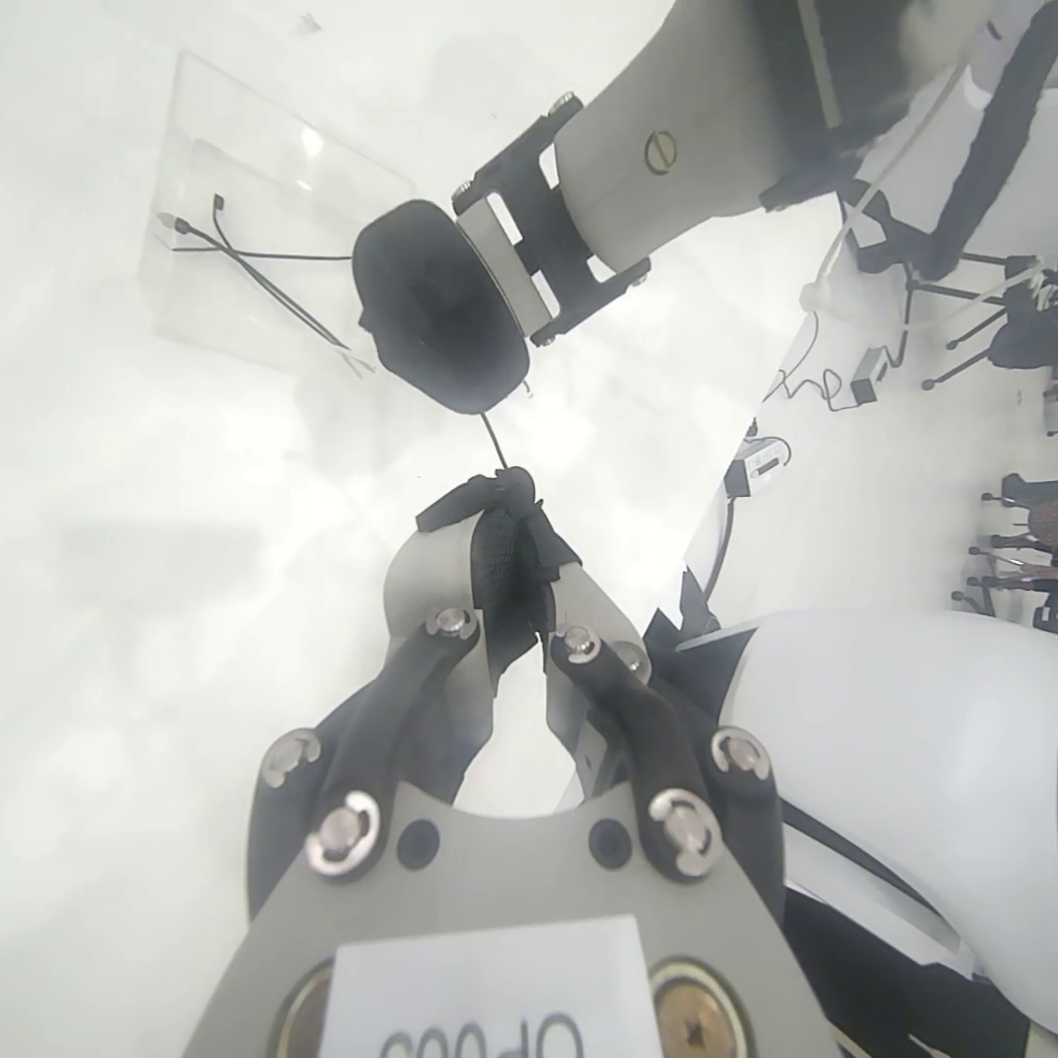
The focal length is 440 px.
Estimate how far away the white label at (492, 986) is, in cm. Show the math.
Actual size ≈ 3.4 cm
Opposite edges: (332, 986), (648, 986)
Size in pixels = 648 − 332 = 316 px
Depth = focal length × actual size ÷ size in pixels = 440 × 3.4 ÷ 316 = 4.7 cm
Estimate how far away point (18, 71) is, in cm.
17.4
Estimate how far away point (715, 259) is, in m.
0.415
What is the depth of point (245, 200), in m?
0.215
